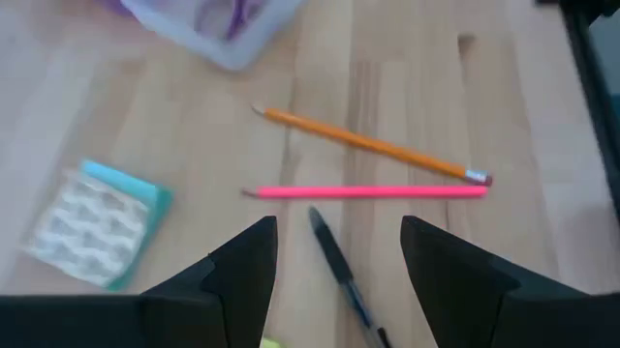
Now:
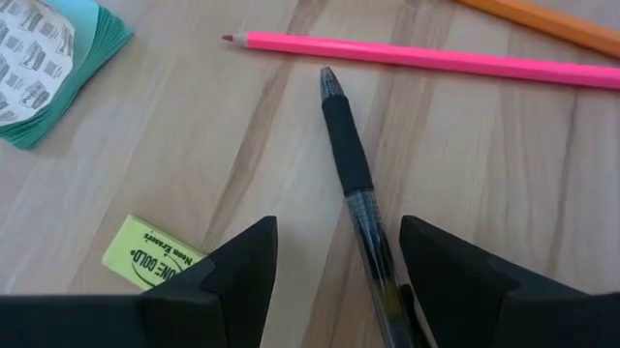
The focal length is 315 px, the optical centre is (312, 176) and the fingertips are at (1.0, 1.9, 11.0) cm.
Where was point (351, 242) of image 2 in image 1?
[346, 317]
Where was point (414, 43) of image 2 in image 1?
[357, 180]
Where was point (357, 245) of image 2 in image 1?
[352, 316]
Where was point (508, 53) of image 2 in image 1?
[409, 181]
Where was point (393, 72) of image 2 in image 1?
[349, 201]
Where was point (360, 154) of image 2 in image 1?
[341, 256]
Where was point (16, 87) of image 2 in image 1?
[103, 249]
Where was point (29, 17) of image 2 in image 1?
[103, 199]
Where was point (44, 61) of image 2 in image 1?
[122, 228]
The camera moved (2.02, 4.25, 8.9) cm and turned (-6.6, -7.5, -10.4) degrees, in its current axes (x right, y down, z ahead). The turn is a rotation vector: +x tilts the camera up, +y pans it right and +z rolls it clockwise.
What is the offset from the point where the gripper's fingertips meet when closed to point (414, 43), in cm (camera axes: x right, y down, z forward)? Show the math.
Same point in image 1: (357, 180)
Lens distortion: small
Corrected for the turn = (357, 180) rotated by (6.6, 7.5, 10.4) degrees = (402, 156)
Shift in y = 156 - 43 = 113 px
Pixels from centre = 156 - 176 = -20 px
Depth = (focal length · move down - pixels from centre · move ahead) / shift = (315 · 4.25 - (-20) · 8.9) / 113 = (1338.75 - (-178)) / 113 = 1516.75 / 113 = 13.4 cm
Right of the camera = (x - centre x) · depth / focal length = (414 - 312) · 13.4 / 315 = 4.3 cm
Down from the camera = (y - centre y) · depth / focal length = (43 - 176) · 13.4 / 315 = -5.7 cm
Offset = (right, down, depth) - fingertips = (4.3, -5.7, 13.4) - (1.0, 1.9, 11.0) = (3.3, -7.6, 2.4) cm
If I closed now, would that point be between the fingertips? no
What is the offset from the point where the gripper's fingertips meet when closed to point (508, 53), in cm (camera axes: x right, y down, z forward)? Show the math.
Same point in image 1: (409, 181)
Lens distortion: small
Corrected for the turn = (409, 181) rotated by (6.6, 7.5, 10.4) degrees = (457, 166)
Shift in y = 166 - 53 = 113 px
Pixels from centre = 166 - 176 = -10 px
Depth = (focal length · move down - pixels from centre · move ahead) / shift = (315 · 4.25 - (-10) · 8.9) / 113 = (1338.75 - (-89)) / 113 = 1427.75 / 113 = 12.6 cm
Right of the camera ≈ 7.9 cm
Down from the camera ≈ -5.1 cm
Offset = (right, down, depth) - fingertips = (7.9, -5.1, 12.6) - (1.0, 1.9, 11.0) = (6.9, -7.0, 1.6) cm
If I closed now, would that point be between the fingertips? no
